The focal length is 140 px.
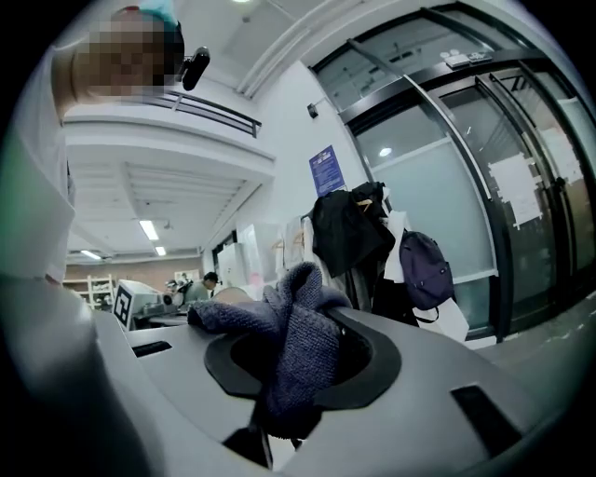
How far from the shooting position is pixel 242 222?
244.9 cm

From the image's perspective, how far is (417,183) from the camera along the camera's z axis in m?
1.019

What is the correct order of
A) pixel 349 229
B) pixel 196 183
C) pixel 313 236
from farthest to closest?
1. pixel 196 183
2. pixel 313 236
3. pixel 349 229

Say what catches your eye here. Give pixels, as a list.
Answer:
- dark blue knitted cloth (300, 326)

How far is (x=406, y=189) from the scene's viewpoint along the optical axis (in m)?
1.087

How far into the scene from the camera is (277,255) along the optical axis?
1289 mm

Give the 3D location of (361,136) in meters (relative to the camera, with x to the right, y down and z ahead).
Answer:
(0.666, -1.183, 1.371)

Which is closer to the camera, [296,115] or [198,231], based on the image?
[296,115]

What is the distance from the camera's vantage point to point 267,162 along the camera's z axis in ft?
5.802

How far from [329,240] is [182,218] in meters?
3.462

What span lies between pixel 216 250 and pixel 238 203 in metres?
2.818

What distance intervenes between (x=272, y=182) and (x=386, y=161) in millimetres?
1399

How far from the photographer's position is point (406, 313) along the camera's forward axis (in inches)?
23.16

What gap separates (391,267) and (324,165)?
1.064 meters

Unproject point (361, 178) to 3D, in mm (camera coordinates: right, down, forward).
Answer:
(451, -469, 1022)

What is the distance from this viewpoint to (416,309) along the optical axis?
21.11 inches

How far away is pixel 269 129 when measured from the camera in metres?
1.909

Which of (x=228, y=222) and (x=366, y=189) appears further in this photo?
(x=228, y=222)
